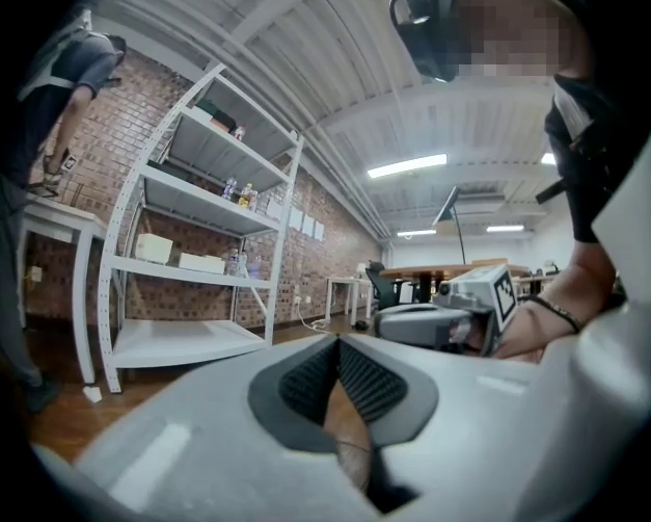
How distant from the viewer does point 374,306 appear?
3.602 m

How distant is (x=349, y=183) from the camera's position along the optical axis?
2.473 meters

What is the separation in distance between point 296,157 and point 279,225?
0.633 meters

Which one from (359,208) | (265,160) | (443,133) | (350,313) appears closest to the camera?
(265,160)

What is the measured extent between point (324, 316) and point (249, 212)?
2.012m

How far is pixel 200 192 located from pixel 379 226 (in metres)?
4.147

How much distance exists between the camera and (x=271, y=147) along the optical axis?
118.2 centimetres

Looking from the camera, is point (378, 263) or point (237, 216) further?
point (378, 263)

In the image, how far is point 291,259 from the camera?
1897mm

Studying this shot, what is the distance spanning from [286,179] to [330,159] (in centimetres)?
130.8

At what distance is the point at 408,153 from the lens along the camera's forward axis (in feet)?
6.915

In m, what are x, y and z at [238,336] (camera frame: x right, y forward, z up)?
(-0.591, 0.929, -0.514)

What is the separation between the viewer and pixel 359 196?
2843 millimetres

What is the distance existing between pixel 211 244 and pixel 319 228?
153.9 cm

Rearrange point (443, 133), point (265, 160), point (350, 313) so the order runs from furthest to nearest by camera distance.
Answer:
point (350, 313) > point (443, 133) > point (265, 160)

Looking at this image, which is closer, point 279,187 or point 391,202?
point 279,187

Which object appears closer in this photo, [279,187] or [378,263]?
[279,187]

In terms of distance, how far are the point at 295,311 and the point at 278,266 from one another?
1.048 m

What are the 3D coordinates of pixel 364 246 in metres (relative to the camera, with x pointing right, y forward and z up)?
(1.002, 3.892, 0.356)

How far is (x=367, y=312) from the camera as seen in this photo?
8.798 ft

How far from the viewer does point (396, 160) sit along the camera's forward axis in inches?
91.81

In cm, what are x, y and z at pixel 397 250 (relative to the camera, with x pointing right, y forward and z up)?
(230.4, 476.9, 34.7)

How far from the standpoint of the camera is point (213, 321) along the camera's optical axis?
1.081m
